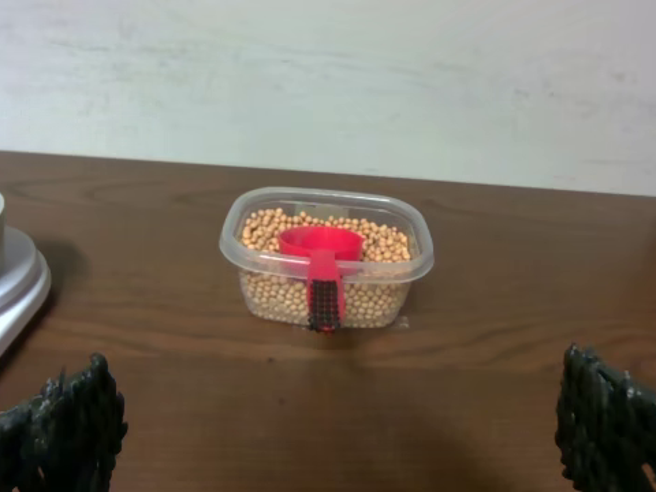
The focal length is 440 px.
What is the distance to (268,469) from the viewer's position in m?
0.25

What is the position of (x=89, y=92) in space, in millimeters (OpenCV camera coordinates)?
(-296, -191, 547)

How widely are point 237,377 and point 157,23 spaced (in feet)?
1.40

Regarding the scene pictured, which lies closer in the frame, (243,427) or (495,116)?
(243,427)

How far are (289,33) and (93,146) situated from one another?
296 mm

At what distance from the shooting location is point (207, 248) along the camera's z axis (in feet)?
1.45

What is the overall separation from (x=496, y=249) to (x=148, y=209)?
1.275ft

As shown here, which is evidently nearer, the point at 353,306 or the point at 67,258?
the point at 353,306

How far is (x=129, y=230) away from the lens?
18.06 inches

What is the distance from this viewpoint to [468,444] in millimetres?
275

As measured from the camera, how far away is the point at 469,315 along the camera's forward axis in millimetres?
382

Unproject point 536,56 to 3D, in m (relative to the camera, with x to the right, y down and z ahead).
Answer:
(0.263, -0.239, 0.553)

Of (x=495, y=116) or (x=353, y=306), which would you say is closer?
(x=353, y=306)

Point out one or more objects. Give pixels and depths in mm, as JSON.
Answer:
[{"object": "tub", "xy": [269, 295], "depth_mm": 329}]

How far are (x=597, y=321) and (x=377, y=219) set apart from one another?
8.44 inches

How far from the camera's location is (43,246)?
42.5 centimetres

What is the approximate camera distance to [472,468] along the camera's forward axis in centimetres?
26.2

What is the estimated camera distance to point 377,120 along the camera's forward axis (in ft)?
1.92
